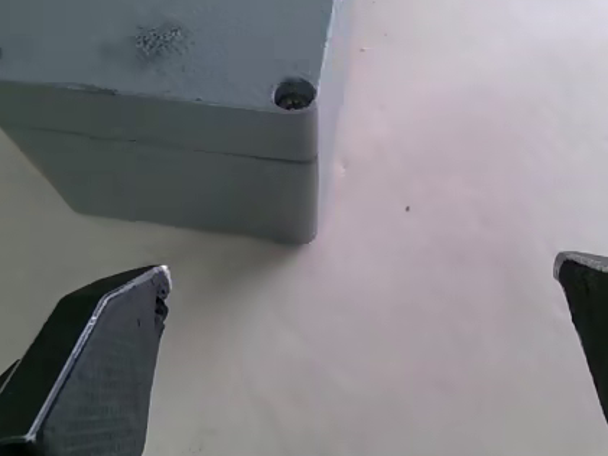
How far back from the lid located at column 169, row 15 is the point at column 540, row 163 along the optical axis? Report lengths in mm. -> About 45mm
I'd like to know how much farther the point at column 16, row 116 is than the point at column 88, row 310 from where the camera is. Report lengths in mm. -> About 39mm
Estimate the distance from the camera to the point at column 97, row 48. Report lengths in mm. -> About 110mm
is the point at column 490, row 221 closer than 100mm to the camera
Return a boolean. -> False
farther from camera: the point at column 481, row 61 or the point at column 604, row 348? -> The point at column 481, row 61
